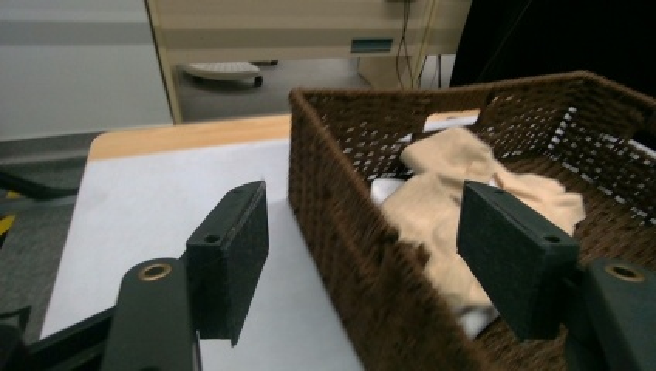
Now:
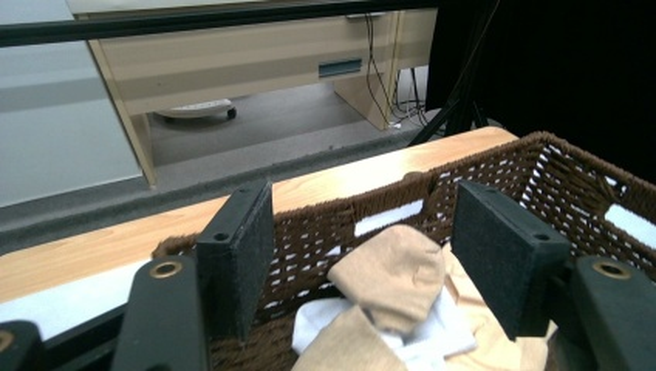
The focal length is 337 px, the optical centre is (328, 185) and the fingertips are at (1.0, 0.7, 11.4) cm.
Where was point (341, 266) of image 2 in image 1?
[412, 147]
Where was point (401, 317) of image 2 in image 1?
[461, 188]
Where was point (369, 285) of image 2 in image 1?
[434, 164]
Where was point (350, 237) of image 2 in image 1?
[420, 128]
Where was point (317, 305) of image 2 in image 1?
[388, 181]
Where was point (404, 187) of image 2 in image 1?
[469, 92]
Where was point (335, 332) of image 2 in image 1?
[412, 185]
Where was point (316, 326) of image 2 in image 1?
[388, 194]
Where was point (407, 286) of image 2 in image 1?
[462, 174]
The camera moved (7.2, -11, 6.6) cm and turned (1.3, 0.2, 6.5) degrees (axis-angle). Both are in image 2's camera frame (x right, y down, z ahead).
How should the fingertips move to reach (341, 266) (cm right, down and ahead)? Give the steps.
Match in image 1: (412, 147)
Lens distortion: small
With the camera's turn undone = (412, 147) rotated by (-1.3, -0.2, -6.5) degrees = (406, 146)
Parallax in y = 146 - 266 = -120 px
Pixels from centre = 146 - 185 = -39 px
Depth = (focal length * move down - pixels from centre * move ahead) / parallax = (337 * (-11) - (-39) * 6.6) / (-120) = (-3707 - (-257.4)) / (-120) = -3449.6 / (-120) = 28.7 cm
Right of the camera = (x - centre x) * depth / focal length = (341 - 328) * 28.7 / 337 = 1.1 cm
Down from the camera = (y - centre y) * depth / focal length = (266 - 185) * 28.7 / 337 = 6.9 cm
From the fingertips = (right, down, depth) - fingertips = (1.1, 6.9, 28.7) - (1.0, 0.7, 11.4) = (0.1, 6.2, 17.3) cm
Would the fingertips close on that exact spot? no
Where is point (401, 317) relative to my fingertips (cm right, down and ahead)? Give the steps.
Match in image 1: (461, 188)
Lens distortion: small
With the camera's turn undone = (461, 188) rotated by (-1.3, -0.2, -6.5) degrees = (460, 181)
Parallax in y = 181 - 317 = -136 px
Pixels from centre = 181 - 185 = -4 px
Depth = (focal length * move down - pixels from centre * move ahead) / parallax = (337 * (-11) - (-4) * 6.6) / (-136) = (-3707 - (-26.4)) / (-136) = -3680.6 / (-136) = 27.1 cm
Right of the camera = (x - centre x) * depth / focal length = (401 - 328) * 27.1 / 337 = 5.9 cm
Down from the camera = (y - centre y) * depth / focal length = (317 - 185) * 27.1 / 337 = 10.6 cm
From the fingertips = (right, down, depth) - fingertips = (5.9, 10.6, 27.1) - (1.0, 0.7, 11.4) = (4.9, 9.9, 15.7) cm
Would the fingertips close on that exact spot? no
